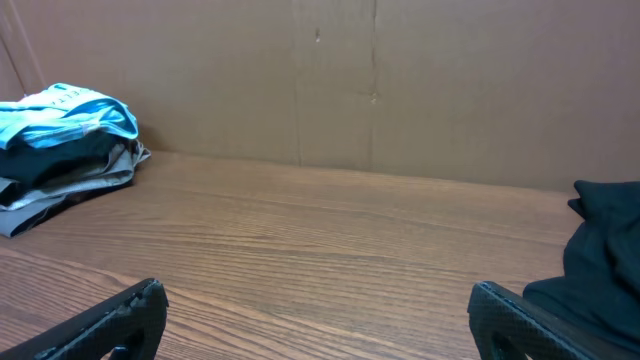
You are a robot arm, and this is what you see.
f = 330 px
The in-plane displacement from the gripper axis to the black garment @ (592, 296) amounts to 27.5 centimetres to the right and 17.0 centimetres down.
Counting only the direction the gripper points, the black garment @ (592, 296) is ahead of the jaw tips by 17.5 centimetres.
